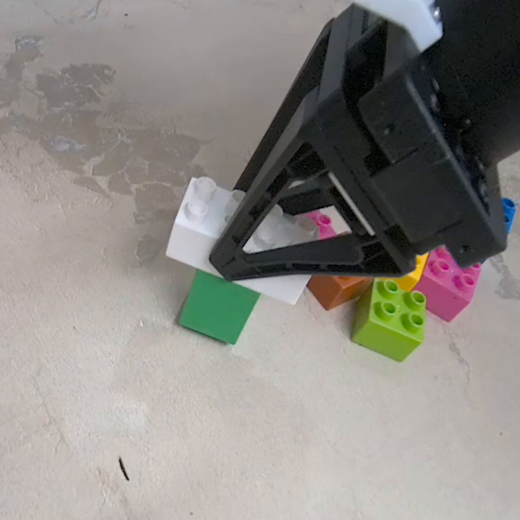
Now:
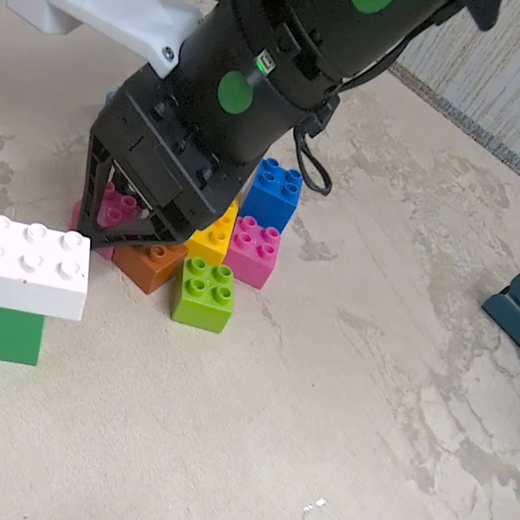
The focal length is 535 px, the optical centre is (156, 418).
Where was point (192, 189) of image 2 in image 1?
moved
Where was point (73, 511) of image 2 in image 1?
[238, 516]
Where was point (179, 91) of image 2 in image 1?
moved
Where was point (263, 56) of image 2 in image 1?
moved
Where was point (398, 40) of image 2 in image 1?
moved
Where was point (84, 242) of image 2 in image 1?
moved
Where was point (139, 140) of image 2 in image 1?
moved
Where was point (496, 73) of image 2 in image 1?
out of view
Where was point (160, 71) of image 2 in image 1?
moved
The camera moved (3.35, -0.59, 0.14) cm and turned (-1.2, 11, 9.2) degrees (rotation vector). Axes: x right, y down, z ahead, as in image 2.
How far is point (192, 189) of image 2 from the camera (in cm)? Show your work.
In image 1: it moved, so can't triangulate
Depth ≈ 24.7 cm
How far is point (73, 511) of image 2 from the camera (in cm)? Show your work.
In image 1: (238, 516)
Lens distortion: small, but non-square pixels can throw off triangulation
Depth ≈ 24.2 cm
